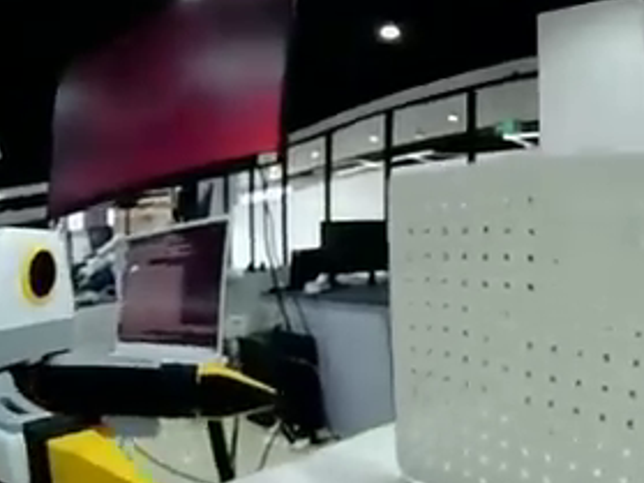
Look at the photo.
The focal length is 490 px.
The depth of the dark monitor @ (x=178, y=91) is 77cm.
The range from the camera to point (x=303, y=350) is 270cm.
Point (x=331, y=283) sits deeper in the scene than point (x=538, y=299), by 266cm.
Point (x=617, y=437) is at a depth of 32cm.
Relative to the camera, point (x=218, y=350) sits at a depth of 80cm.
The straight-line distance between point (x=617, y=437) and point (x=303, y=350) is 245cm.
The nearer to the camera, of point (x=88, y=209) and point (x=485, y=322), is point (x=485, y=322).
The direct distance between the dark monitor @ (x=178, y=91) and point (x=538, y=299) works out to 65cm.
